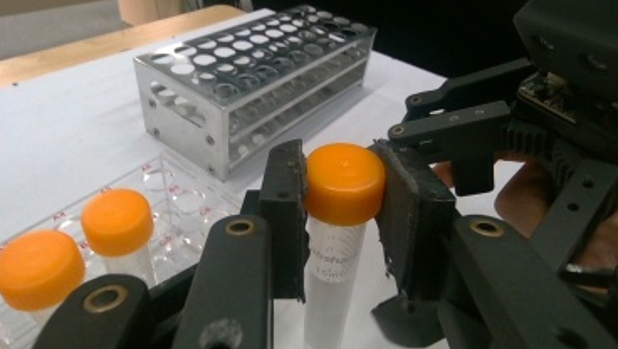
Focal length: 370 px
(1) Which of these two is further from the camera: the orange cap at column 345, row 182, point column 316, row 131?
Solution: point column 316, row 131
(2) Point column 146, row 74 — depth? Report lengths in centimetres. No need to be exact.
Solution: 29 centimetres
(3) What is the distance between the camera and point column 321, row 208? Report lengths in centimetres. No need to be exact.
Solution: 9 centimetres
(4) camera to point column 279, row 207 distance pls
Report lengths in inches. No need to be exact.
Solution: 3 inches
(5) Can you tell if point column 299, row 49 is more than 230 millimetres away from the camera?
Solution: yes
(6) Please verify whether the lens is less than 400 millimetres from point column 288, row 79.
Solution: yes
